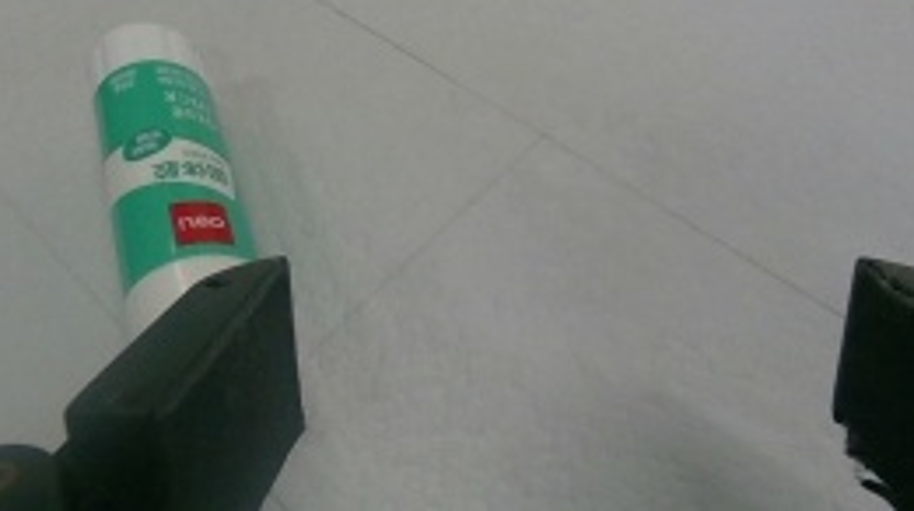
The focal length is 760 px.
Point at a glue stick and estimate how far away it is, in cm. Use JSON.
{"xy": [159, 176], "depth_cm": 14.4}
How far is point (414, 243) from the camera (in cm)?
16.1
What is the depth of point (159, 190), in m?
0.142
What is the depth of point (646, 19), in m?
0.191
